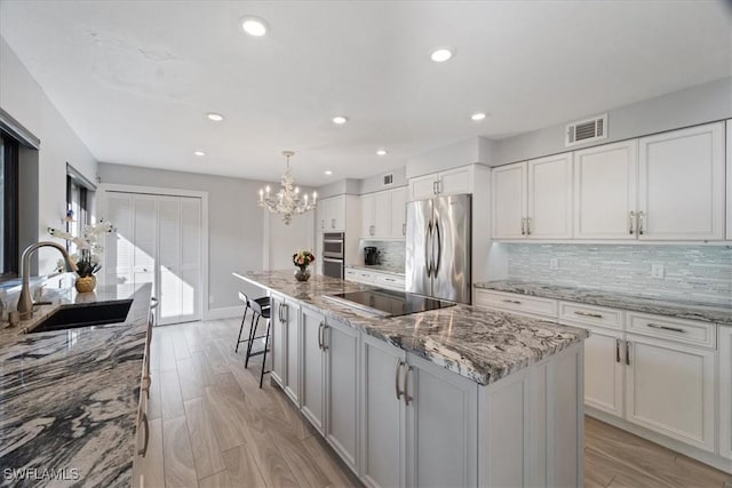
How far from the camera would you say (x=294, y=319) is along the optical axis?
2.41 m

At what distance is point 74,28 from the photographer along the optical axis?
1626 mm

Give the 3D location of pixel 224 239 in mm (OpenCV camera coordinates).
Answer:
(-2453, -79, 5348)

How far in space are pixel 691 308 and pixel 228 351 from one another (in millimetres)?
4373

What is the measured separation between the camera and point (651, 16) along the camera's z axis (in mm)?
1529

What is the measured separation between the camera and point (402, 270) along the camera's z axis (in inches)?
192

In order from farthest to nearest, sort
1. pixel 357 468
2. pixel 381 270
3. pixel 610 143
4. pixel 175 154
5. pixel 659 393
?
1. pixel 381 270
2. pixel 175 154
3. pixel 610 143
4. pixel 659 393
5. pixel 357 468

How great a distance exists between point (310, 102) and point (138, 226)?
3865 mm

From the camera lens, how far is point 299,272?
3154mm

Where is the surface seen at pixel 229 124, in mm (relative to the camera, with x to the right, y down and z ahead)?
(-1299, -1141, 2926)

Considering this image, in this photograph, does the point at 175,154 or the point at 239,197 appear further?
the point at 239,197

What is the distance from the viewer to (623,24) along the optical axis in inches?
62.2

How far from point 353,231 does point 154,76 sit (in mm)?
3740

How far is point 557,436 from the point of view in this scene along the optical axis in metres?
1.40

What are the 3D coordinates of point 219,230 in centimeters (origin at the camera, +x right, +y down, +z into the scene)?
(-253, -24, 530)

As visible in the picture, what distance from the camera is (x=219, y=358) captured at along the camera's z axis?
3.58 meters

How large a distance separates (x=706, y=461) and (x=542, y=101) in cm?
265

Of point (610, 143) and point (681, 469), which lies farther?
point (610, 143)

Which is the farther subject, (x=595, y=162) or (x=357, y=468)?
(x=595, y=162)

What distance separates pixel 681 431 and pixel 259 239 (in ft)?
18.3

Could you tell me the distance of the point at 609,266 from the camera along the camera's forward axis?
9.17ft

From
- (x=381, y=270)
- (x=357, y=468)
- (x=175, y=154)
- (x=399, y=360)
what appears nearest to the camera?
(x=399, y=360)

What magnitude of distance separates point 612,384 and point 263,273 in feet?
11.5
